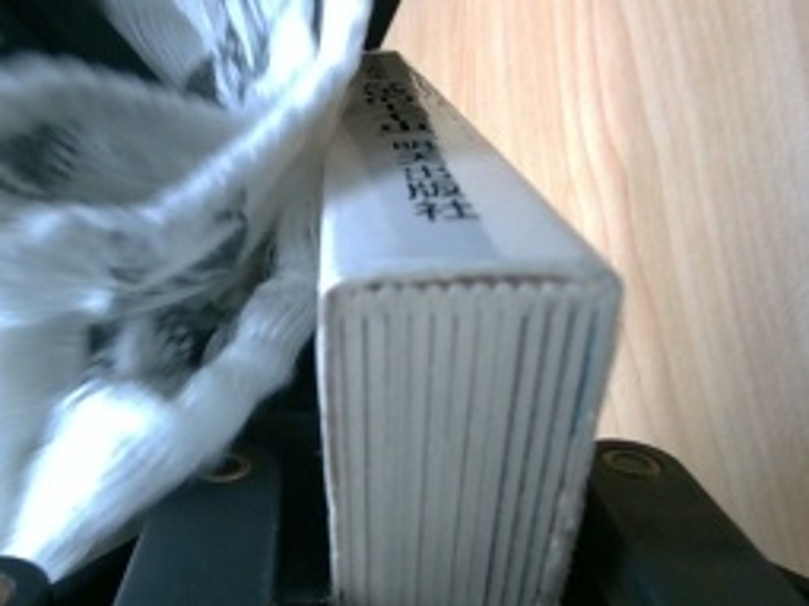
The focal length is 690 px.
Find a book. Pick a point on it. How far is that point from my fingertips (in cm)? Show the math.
Where the fingertips would meet: pixel (404, 393), depth ~ 11.2 cm
Book: pixel (471, 293), depth ~ 5.2 cm
Ahead = object depth - fingertip depth = 5.2 - 11.2 = -6.0 cm
Right of the fingertips ~ 0.0 cm
Down from the fingertips ~ -0.9 cm
Distance = sqrt(ahead**2 + right**2 + down**2) = sqrt((-6.0)**2 + 0.0**2 + (-0.9)**2) = 6.1 cm
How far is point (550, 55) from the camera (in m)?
0.30
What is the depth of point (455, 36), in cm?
40.7
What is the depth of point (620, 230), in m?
0.25
